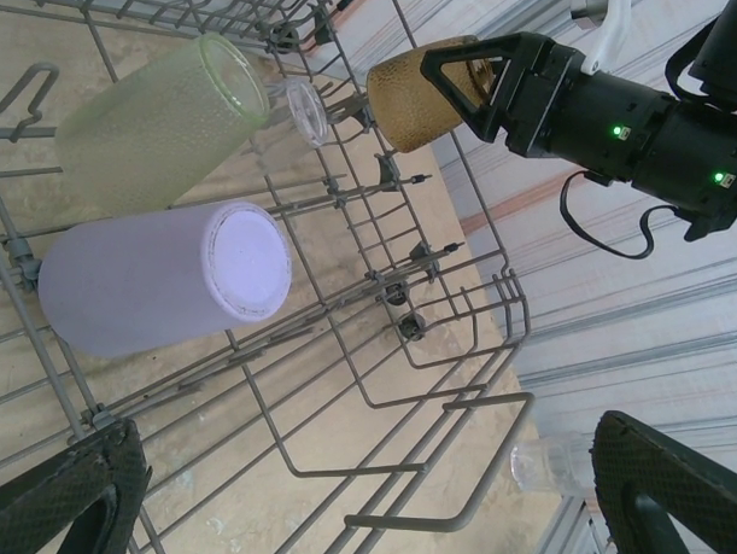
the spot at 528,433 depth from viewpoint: 738 millimeters
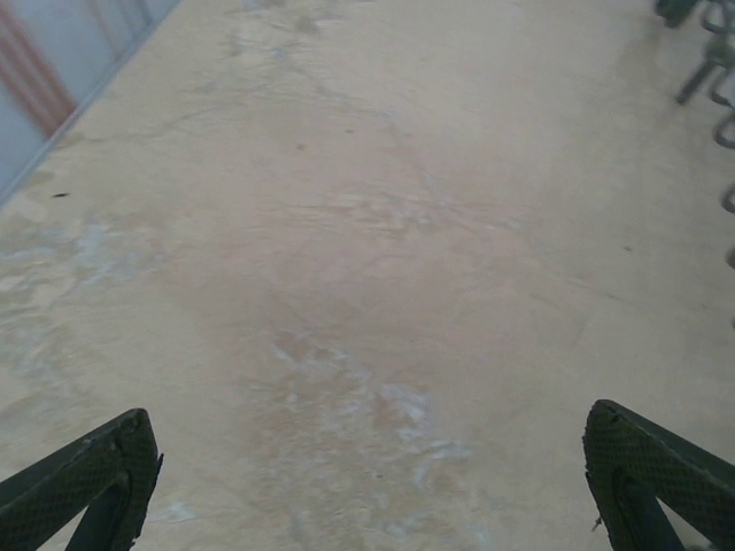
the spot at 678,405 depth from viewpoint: 185 millimeters
